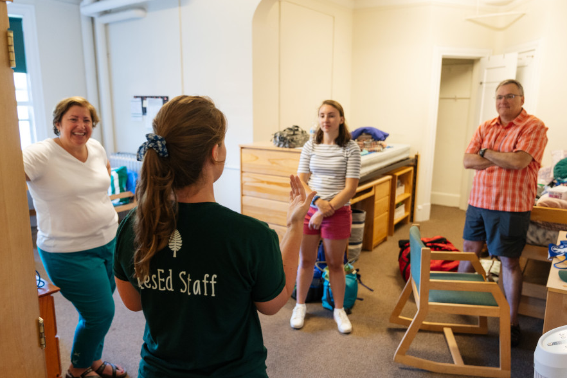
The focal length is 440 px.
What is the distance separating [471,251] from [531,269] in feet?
2.86

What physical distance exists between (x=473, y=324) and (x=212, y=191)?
244 cm

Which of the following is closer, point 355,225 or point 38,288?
point 38,288

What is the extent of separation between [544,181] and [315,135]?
2.42 m

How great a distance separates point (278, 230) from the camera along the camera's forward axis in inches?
146

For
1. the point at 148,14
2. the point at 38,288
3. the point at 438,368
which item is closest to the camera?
the point at 38,288

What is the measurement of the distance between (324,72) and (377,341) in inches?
133

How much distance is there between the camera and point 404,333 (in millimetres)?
2780

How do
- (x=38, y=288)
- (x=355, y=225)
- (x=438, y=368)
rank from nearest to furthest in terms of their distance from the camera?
(x=38, y=288) → (x=438, y=368) → (x=355, y=225)

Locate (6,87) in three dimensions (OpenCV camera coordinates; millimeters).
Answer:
(-785, -287, 1229)

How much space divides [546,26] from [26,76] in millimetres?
5520

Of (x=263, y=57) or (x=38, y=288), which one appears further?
(x=263, y=57)

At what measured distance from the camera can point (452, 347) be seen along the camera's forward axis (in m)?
2.55

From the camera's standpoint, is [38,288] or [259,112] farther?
[259,112]

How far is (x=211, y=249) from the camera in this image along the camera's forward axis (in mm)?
976

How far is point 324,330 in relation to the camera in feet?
9.23

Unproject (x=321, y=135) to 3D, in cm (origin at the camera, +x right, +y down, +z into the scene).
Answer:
(24, -35, 282)

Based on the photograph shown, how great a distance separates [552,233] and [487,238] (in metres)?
0.41

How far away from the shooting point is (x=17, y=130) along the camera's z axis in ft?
4.21

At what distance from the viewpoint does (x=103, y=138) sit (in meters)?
5.34

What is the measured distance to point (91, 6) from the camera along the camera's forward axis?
15.7ft

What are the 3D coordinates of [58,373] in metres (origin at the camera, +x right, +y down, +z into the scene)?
(-1.01, 0.82, 1.92)

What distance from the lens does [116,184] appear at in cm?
452
